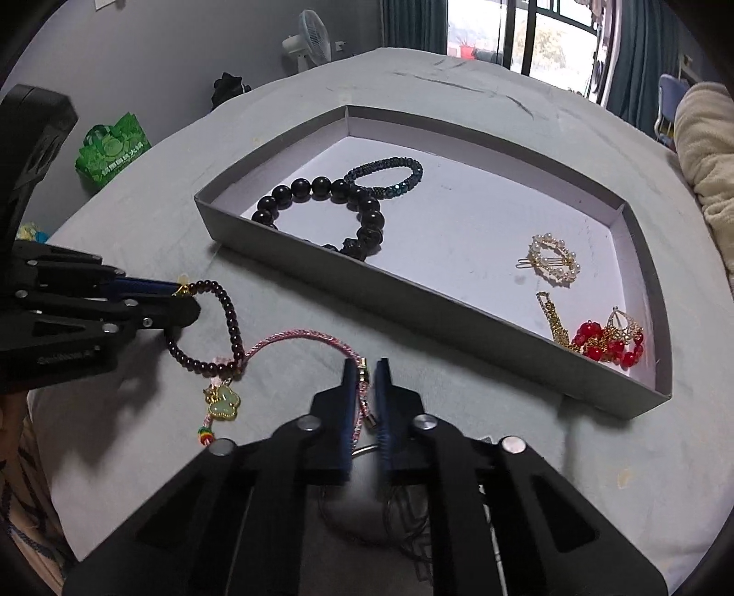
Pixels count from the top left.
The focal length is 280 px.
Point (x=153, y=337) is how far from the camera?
13.0 cm
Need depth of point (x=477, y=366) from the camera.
12.2 cm
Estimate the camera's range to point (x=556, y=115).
37.3 cm
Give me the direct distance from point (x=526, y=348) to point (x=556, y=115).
57.7 cm
